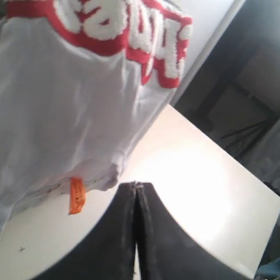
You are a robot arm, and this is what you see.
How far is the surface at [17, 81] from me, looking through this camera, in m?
0.213 metres
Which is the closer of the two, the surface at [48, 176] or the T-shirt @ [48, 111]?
The T-shirt @ [48, 111]
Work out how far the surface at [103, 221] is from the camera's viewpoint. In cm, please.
8.6 centimetres
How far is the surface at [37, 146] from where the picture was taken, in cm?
27.1 centimetres
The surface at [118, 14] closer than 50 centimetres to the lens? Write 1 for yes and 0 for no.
1
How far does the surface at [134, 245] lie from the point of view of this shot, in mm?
96 millimetres
